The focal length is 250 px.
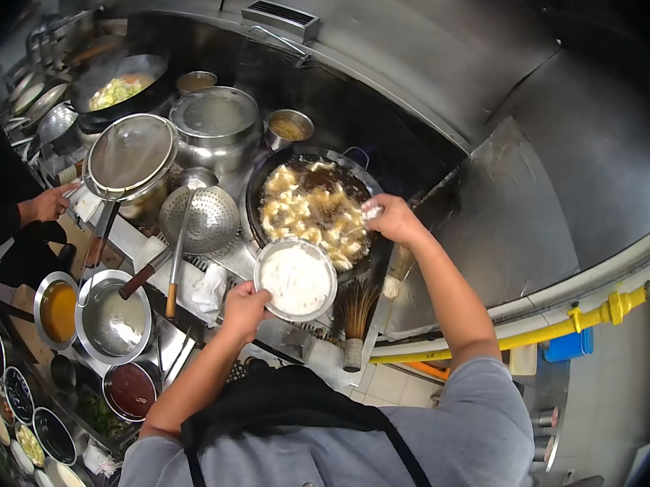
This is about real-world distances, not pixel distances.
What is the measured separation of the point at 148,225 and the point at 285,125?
1.974 feet

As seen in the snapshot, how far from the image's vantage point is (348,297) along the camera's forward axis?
2.351ft

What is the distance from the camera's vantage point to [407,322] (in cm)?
64.8

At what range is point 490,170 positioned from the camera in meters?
0.564

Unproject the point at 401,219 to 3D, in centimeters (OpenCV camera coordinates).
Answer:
(12.7, -4.0, 40.2)

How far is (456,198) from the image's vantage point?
2.358ft

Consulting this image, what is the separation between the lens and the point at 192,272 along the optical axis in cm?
57.3

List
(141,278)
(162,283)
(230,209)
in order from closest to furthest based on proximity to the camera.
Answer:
(141,278) → (162,283) → (230,209)

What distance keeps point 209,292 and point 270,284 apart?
0.181 m

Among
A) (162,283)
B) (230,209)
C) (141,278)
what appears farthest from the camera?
(230,209)

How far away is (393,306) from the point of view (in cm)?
75.2

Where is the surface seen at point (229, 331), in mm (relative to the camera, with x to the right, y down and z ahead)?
(-144, 132, 341)

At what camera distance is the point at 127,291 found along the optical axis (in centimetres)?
40.1

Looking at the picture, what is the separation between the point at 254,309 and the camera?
1.221 ft

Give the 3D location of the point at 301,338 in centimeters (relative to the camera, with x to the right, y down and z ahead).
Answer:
(-6.1, 24.3, 60.7)

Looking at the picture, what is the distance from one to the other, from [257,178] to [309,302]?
1.257ft

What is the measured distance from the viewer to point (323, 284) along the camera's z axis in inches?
19.44

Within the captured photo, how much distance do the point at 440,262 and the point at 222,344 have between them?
359 millimetres

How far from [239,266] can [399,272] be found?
0.519 meters

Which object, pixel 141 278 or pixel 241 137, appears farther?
pixel 241 137

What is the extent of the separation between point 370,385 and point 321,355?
1.028m

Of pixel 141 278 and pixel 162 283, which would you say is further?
pixel 162 283
